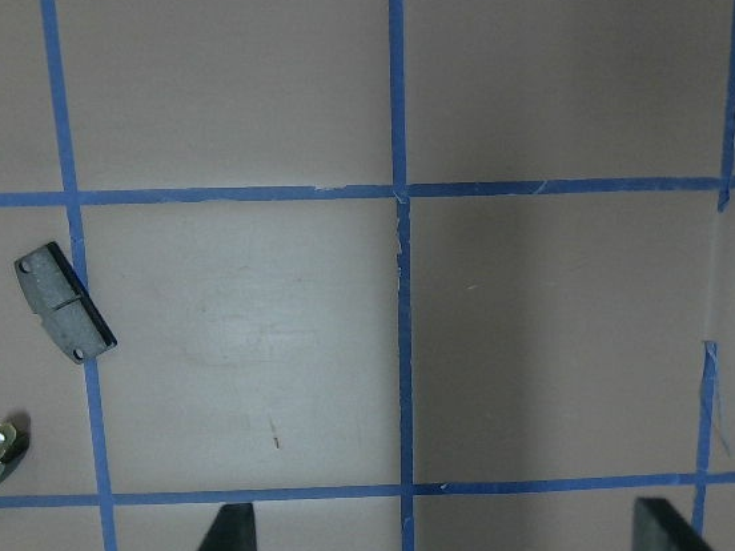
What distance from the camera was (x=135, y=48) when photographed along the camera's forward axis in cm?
44.4

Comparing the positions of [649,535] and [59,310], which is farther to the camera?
[59,310]

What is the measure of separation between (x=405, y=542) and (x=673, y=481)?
0.23 metres

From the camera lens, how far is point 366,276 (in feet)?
1.54

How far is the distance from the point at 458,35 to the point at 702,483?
0.41 metres

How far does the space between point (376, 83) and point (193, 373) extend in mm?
258

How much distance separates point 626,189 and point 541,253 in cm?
7.8

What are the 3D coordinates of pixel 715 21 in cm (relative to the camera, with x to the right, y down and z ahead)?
(24.9, -18.2, 43.6)

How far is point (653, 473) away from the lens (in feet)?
1.61

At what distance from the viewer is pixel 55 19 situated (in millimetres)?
441

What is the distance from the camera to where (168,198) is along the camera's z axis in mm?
461

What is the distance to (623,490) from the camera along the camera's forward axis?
1.622 ft

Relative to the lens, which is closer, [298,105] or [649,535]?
[649,535]

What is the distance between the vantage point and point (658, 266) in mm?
465

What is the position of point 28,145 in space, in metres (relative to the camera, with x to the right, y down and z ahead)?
(-0.243, -0.093, 0.455)

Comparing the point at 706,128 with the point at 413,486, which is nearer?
the point at 706,128

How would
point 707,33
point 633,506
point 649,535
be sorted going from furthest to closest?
point 633,506 → point 707,33 → point 649,535

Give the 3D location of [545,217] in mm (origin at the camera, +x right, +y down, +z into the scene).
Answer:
(133, -43, 459)

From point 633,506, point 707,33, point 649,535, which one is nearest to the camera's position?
point 649,535

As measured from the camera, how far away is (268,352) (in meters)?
0.48

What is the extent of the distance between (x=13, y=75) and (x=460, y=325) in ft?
1.21

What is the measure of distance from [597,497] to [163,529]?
1.165 feet

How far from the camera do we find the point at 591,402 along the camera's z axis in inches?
18.99
